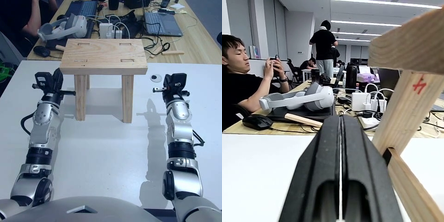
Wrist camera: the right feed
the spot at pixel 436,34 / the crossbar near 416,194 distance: 0.140m
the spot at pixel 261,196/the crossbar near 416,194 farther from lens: The spot at pixel 261,196
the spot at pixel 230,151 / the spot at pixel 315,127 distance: 0.241m
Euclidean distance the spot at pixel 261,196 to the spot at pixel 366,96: 0.464m
